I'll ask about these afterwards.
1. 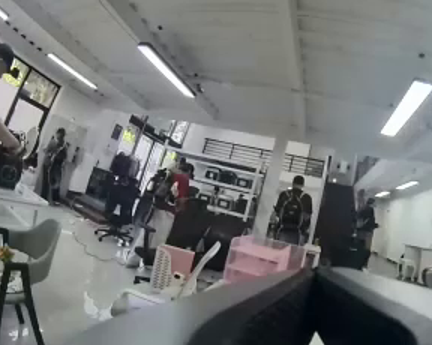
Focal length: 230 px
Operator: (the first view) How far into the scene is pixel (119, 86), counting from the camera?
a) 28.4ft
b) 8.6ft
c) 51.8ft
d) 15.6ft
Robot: d
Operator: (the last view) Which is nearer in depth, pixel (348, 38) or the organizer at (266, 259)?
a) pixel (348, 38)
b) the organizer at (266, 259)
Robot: b
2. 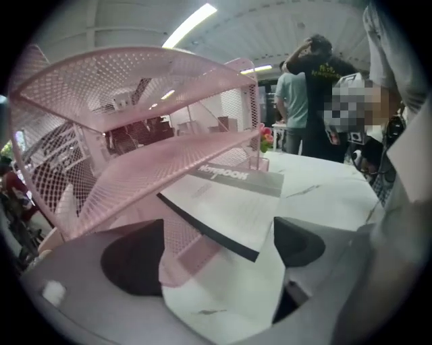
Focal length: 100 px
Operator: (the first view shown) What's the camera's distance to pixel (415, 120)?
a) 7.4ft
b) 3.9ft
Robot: a
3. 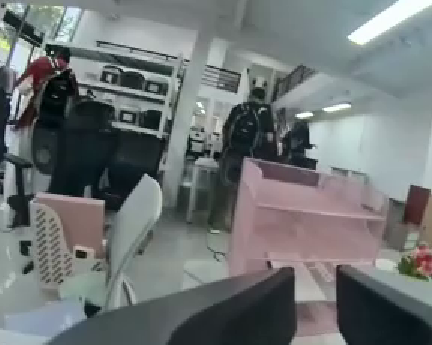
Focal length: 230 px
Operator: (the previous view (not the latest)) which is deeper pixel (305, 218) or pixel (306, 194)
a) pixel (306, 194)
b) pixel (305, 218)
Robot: a
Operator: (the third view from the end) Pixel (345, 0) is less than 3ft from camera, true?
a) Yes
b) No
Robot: b
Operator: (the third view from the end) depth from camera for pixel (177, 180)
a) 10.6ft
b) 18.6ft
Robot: a
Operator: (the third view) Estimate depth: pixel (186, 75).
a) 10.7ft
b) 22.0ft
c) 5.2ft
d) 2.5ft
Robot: a
